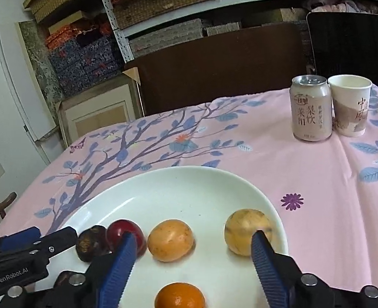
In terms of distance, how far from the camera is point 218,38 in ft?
3.14

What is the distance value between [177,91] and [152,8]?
449 mm

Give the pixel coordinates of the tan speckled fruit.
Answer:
(247,237)

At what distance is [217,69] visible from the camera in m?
1.02

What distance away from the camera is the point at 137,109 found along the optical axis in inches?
45.78

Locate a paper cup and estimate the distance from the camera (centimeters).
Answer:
(351, 105), 26.2 centimeters

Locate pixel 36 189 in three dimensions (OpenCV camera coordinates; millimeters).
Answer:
(-362, 74, 449)

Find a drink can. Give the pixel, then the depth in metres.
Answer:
[311,109], 0.282 metres

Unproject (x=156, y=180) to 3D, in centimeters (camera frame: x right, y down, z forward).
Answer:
(-4.1, 3.3, 28.9)

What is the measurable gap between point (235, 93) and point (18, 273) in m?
1.07

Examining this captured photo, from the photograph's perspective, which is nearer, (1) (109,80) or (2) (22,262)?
(2) (22,262)

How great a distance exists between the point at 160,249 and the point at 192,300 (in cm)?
6.6

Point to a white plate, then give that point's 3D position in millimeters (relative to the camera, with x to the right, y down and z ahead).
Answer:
(193, 176), at (6, 27, 272)

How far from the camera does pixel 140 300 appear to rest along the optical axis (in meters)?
0.17

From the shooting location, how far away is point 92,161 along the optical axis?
1.544 feet

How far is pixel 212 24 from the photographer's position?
104.3cm

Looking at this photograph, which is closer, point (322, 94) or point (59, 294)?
point (59, 294)

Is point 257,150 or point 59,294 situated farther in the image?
point 257,150

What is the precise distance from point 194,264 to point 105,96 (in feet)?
3.89

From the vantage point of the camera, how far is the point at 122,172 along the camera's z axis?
390 mm

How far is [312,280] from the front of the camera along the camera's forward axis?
67mm
